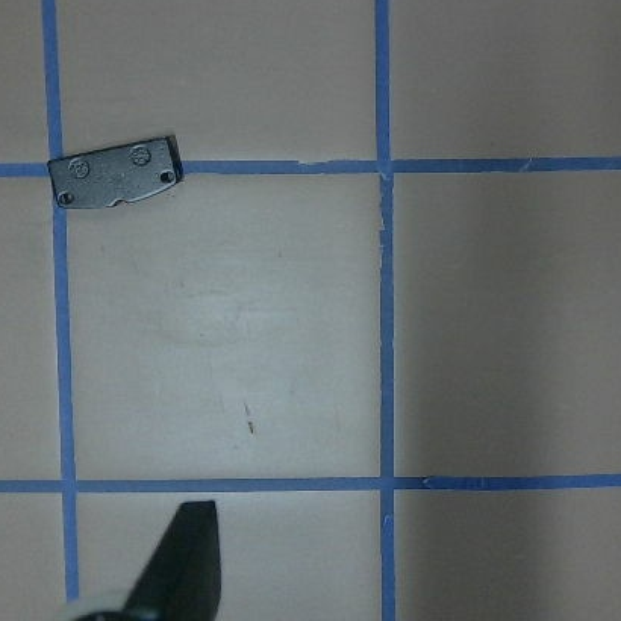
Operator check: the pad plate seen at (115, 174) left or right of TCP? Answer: left
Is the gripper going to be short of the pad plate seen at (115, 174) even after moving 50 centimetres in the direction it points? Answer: no
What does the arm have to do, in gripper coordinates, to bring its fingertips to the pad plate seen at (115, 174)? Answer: left by 20.0 centimetres, up by 7.9 centimetres, forward by 35.4 centimetres
